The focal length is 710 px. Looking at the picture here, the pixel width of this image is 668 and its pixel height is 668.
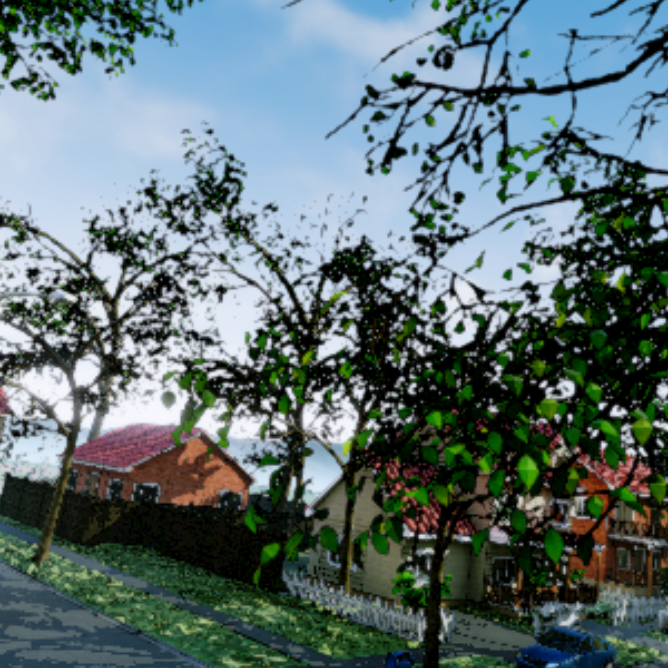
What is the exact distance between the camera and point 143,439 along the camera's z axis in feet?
177

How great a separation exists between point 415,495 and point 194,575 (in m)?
32.1

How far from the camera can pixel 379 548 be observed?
3.84 metres

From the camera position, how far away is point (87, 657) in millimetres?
19998

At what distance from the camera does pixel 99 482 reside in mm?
51969

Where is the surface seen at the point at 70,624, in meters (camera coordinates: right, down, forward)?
(-8.09, 8.97, 23.22)

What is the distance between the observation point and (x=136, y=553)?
3783cm

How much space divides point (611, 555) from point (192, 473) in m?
29.2

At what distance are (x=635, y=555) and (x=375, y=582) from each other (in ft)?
89.0

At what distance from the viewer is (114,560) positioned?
3539 cm

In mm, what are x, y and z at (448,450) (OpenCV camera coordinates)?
(622, 610, 3772)

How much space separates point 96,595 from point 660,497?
27.2 metres

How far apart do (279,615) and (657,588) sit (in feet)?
101

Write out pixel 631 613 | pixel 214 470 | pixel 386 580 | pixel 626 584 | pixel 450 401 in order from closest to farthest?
pixel 450 401
pixel 386 580
pixel 631 613
pixel 626 584
pixel 214 470

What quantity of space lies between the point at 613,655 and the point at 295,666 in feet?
37.9

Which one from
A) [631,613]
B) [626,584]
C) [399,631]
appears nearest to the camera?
[399,631]

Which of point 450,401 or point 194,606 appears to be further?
point 194,606

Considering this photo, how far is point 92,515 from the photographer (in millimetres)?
38580

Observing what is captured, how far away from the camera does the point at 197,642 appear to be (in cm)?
2280

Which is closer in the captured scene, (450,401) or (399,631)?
(450,401)

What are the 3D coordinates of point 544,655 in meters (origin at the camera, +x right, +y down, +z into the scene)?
(6.88, 10.30, 23.13)

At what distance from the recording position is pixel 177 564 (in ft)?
117

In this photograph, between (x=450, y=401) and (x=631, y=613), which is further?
(x=631, y=613)
